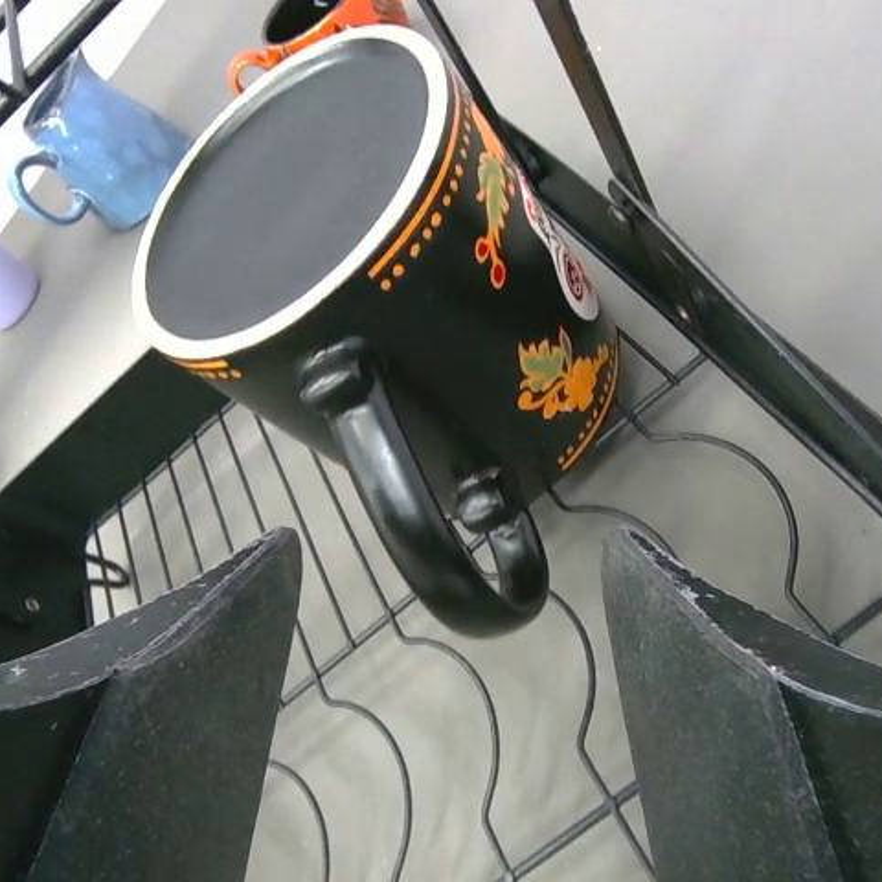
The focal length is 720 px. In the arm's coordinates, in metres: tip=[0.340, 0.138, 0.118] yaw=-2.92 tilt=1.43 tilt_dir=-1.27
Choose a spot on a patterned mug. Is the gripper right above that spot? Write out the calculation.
Patterned mug: pixel (379, 221)
Going straight down, the gripper lands at: (512, 588)
Offset right in the picture: about 0.001 m
Offset up in the picture: about 0.061 m
Picture right, in the arm's axes = (cos(yaw), sin(yaw)) = (cos(-2.92), sin(-2.92)) = (-0.976, -0.220)
Picture up, in the arm's axes = (-sin(yaw), cos(yaw)) = (0.220, -0.976)
Move = offset right * picture right + offset up * picture up = 0.001 * (-0.976, -0.220) + 0.061 * (0.220, -0.976) = (0.012, -0.060) m
Target = tip + move = (0.340, 0.138) + (0.012, -0.060) = (0.352, 0.078) m
Distance to move = sqrt(0.012^2 + (-0.060)^2) = 0.061 m
Lined up (within 0.02 m)? 0.061 >= 0.02, so no
